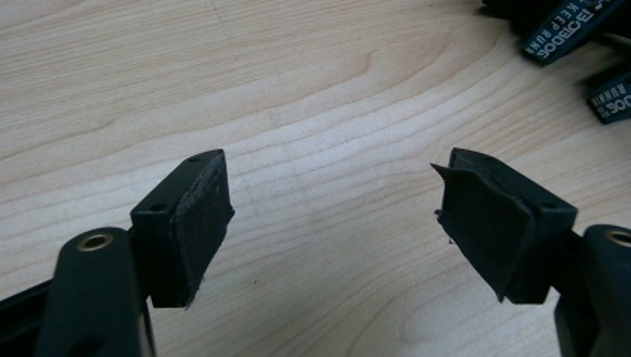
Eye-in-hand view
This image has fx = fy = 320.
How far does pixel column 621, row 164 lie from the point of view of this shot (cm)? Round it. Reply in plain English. Seen from the camera, pixel column 621, row 164 lies at a depth of 16 cm.
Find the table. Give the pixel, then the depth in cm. column 298, row 89, 16 cm
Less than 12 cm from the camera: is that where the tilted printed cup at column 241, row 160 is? I can't answer that: there isn't a tilted printed cup in the photo.
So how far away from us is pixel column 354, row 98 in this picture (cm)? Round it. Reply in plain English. Seen from the camera, pixel column 354, row 98 lies at a depth of 16 cm.
